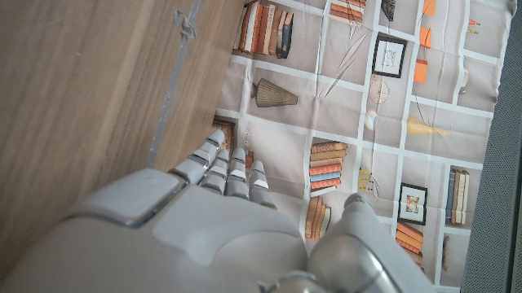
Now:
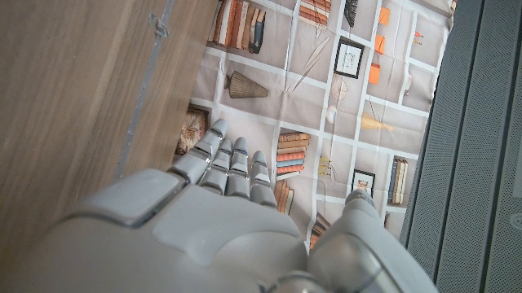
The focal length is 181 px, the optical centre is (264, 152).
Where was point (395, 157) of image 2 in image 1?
[453, 167]
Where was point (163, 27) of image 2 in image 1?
[190, 26]
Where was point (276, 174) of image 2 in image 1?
[310, 190]
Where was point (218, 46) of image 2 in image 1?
[244, 54]
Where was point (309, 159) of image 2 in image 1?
[347, 172]
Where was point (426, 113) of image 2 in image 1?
[489, 113]
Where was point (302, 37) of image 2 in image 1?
[334, 37]
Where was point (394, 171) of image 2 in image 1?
[452, 184]
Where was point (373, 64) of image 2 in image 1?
[419, 60]
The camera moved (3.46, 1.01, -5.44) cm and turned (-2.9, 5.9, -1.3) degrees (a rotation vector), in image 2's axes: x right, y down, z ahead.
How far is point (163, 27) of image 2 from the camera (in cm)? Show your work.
Match in image 1: (190, 26)
Lens distortion: small, but non-square pixels can throw off triangulation
Depth ~ 27.1 cm
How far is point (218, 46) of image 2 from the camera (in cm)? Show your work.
Match in image 1: (244, 54)
Lens distortion: small, but non-square pixels can throw off triangulation
Depth ~ 54.1 cm
